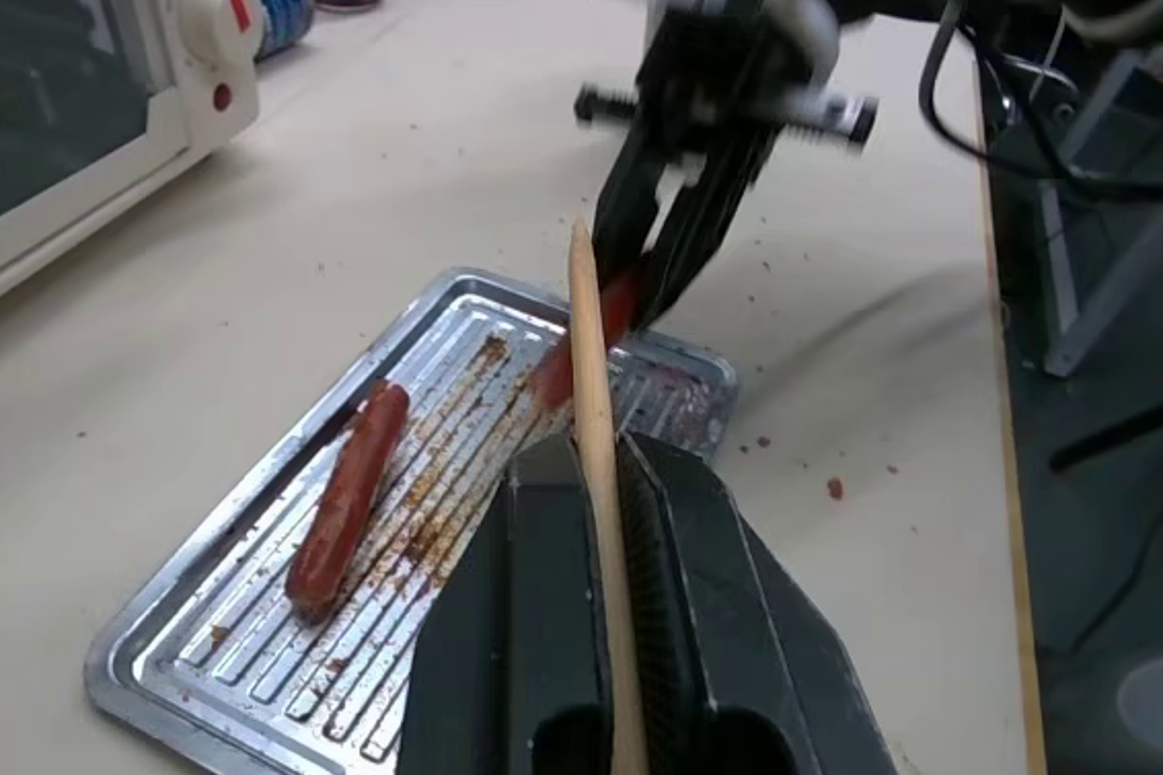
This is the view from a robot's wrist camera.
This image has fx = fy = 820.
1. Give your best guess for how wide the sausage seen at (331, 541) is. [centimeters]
1.6 cm
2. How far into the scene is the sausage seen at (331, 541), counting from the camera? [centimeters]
24.9 cm
